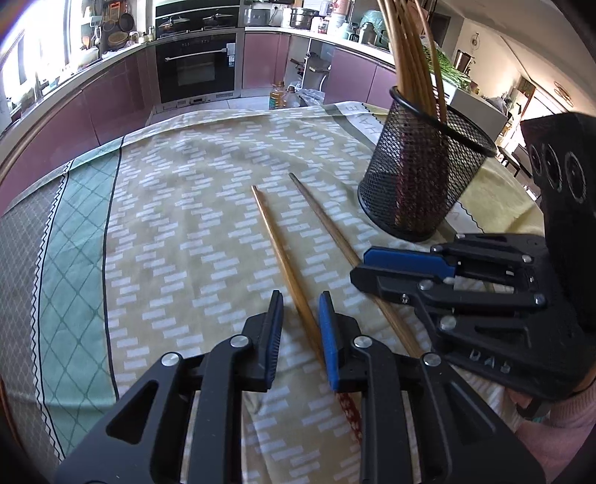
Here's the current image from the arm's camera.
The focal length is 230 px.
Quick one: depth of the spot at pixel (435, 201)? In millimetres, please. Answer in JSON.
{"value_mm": 143}

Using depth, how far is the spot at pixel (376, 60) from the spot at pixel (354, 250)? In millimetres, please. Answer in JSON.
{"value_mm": 1063}

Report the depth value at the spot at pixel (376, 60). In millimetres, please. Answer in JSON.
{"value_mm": 757}

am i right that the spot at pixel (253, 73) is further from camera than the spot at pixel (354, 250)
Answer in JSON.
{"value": true}

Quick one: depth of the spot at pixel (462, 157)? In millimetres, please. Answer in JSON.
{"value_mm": 108}

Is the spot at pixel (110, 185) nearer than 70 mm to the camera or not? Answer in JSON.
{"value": false}

